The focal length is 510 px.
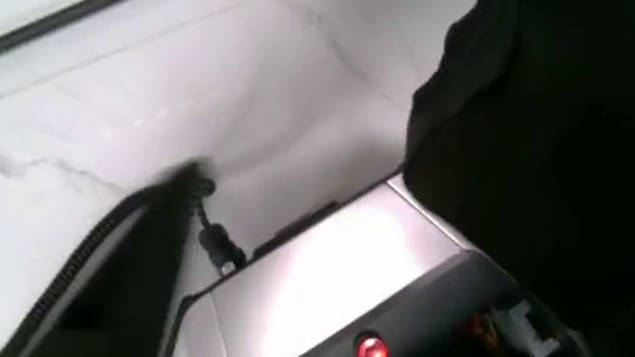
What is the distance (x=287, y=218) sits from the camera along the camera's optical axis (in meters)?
0.690

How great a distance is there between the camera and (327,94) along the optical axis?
27.80 inches

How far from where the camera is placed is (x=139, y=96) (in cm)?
68.9

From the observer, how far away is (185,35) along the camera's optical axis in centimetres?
69.9

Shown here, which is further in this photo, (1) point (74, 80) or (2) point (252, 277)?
(1) point (74, 80)

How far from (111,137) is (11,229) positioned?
176mm

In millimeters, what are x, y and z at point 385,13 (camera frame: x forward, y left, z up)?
(718, -98, 233)

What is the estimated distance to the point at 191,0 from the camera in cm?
70.2

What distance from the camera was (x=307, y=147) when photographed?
700mm

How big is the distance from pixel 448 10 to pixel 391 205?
404 mm

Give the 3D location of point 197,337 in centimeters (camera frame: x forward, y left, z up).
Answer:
(43.1, 10.1, -13.5)

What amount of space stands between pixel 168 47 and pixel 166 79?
43mm

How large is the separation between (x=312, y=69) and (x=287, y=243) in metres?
0.340

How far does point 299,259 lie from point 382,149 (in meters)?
0.311

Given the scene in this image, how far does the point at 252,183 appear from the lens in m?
0.692

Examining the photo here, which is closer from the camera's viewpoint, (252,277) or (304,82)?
(252,277)

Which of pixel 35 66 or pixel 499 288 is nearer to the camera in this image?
pixel 499 288

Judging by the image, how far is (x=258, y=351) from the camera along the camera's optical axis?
0.432m

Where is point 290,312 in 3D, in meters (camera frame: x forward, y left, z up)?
(0.434, 0.022, -0.115)

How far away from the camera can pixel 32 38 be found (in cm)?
68.2

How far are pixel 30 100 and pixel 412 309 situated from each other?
56.5 cm
